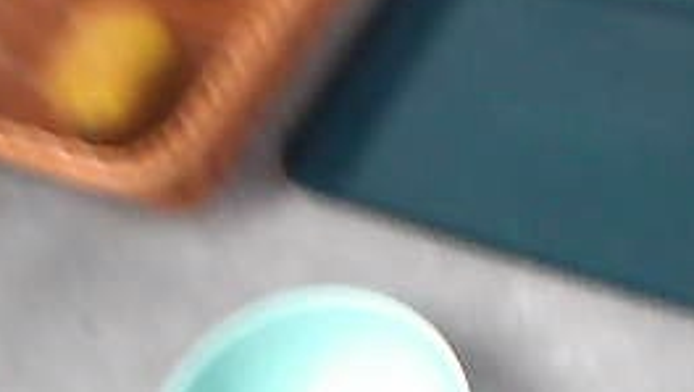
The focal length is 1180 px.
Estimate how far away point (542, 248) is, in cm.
49.9
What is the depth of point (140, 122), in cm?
55.9
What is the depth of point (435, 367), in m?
0.449
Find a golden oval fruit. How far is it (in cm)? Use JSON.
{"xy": [109, 67], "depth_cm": 54.6}
